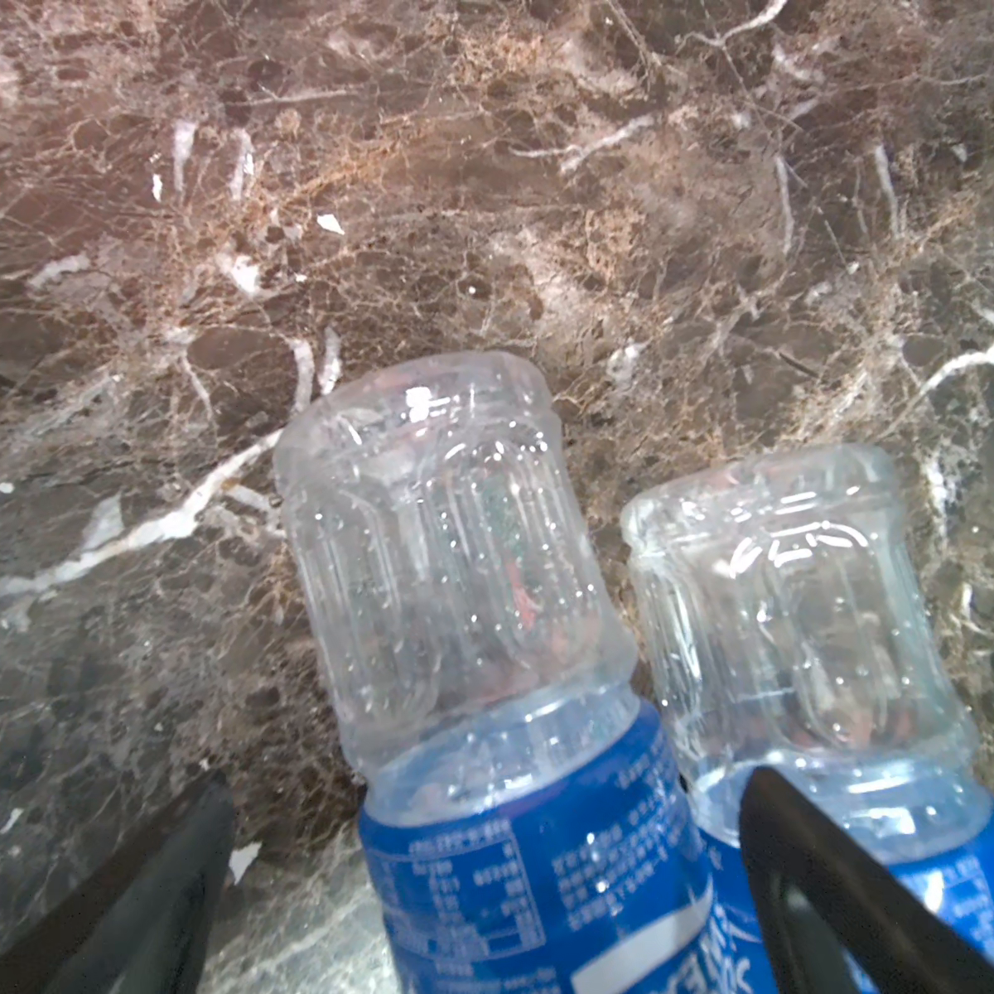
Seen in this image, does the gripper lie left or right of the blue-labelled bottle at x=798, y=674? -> left
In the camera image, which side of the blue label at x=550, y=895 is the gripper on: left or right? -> left
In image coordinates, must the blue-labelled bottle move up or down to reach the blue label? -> down
